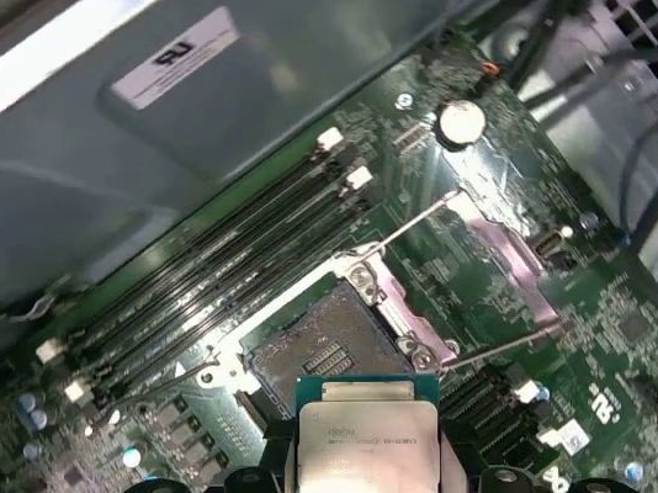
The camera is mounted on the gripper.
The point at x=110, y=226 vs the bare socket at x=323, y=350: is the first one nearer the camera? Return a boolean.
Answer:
True
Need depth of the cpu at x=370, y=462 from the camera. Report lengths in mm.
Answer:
147 mm
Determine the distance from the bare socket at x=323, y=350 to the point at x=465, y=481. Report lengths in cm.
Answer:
11.0 cm
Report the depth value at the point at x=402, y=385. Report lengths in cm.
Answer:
15.5 cm
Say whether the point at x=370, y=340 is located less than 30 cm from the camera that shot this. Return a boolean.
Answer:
True
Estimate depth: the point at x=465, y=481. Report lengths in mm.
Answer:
114 mm
